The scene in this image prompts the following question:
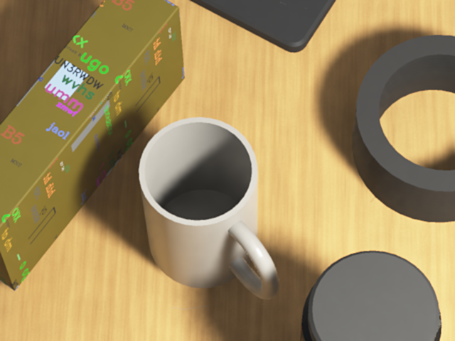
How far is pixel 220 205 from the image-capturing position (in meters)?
1.05

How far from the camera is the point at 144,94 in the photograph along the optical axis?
103.7 cm

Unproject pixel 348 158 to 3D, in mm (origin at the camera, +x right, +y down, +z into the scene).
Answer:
(74, -8, 1064)

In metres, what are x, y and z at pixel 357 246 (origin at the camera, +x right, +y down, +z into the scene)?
(0.078, 0.045, 1.040)

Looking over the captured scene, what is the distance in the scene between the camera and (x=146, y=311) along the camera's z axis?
3.364 feet

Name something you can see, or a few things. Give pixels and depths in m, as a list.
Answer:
- mug (205, 188): 1.051 m

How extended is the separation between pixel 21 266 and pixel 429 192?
24.2 centimetres

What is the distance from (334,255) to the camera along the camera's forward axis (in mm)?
1038

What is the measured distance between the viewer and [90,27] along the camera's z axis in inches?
39.29

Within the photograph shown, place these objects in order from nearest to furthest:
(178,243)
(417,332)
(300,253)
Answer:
1. (417,332)
2. (178,243)
3. (300,253)

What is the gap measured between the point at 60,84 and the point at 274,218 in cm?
15.9

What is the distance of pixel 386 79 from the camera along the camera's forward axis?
103.1 cm

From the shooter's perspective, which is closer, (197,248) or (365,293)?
(365,293)

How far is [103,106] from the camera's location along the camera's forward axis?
3.234 ft

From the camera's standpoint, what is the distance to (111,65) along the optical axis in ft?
3.24

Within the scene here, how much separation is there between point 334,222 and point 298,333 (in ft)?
0.24

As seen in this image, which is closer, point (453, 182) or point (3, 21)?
point (453, 182)
